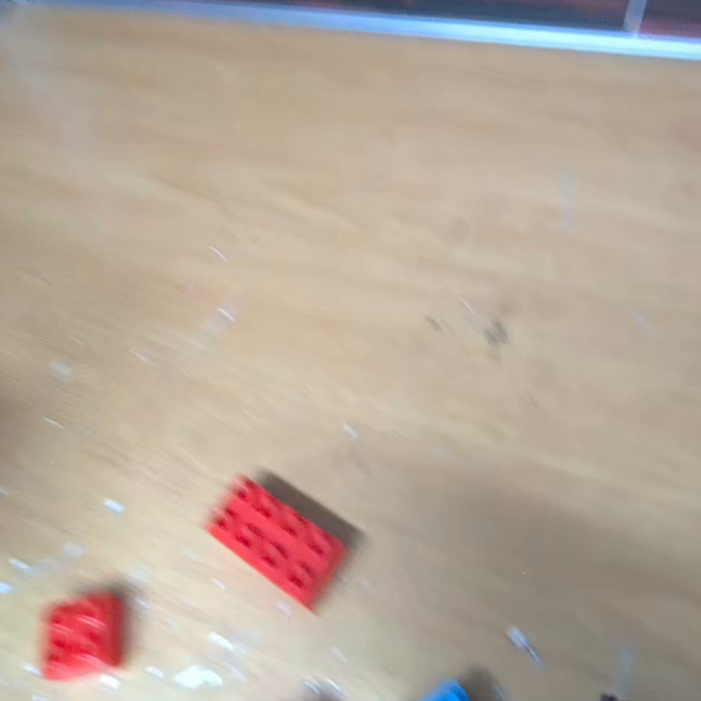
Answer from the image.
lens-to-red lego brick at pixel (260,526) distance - 10 inches
